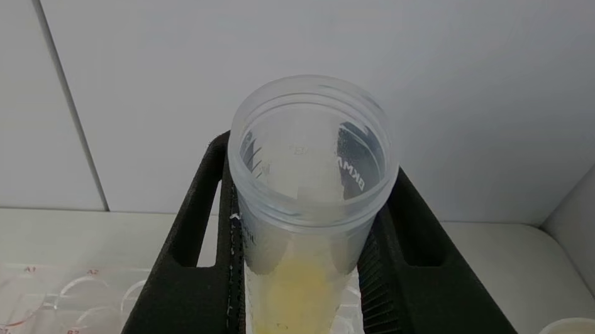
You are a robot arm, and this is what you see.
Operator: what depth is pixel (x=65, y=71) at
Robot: About 24.9 cm.
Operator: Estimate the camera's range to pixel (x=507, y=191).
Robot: About 36.2 cm.
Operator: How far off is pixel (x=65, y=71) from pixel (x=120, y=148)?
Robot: About 7.1 cm.
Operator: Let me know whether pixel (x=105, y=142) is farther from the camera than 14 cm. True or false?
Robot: True.
